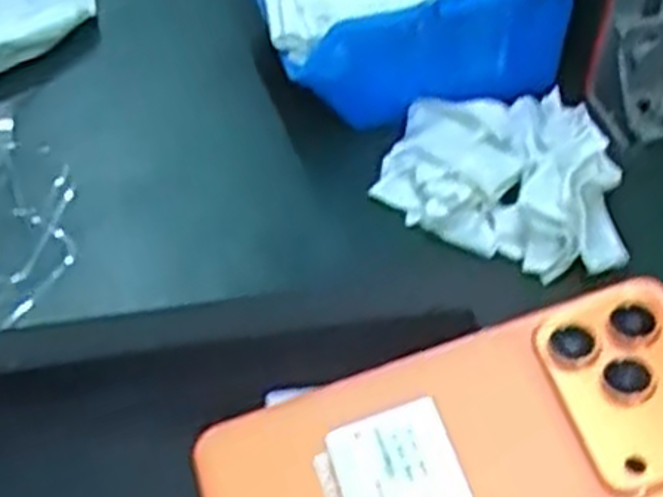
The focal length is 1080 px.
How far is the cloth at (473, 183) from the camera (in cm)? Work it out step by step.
Edges: (371, 187), (618, 185)
True size ≈ 10.3 cm
Size in the image = sqrt((618 - 371)^2 + (187 - 185)^2) = 247 px
Depth = focal length * true size / size in the image = 1080 * 10.3 / 247 = 45.0 cm
